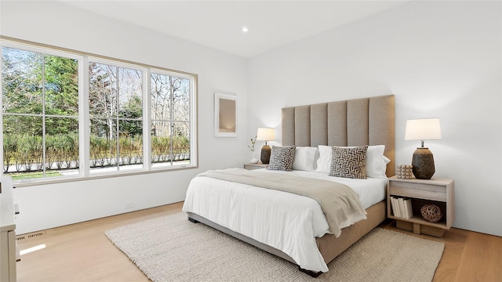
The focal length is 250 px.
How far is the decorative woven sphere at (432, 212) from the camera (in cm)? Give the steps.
Edges: (420, 213), (442, 213)
Actual span ≈ 24.0 cm
Span in the image = 442 - 420 = 22 px
Depth = focal length · actual span / span in the image = 250 · 24.0 / 22 = 272.7 cm
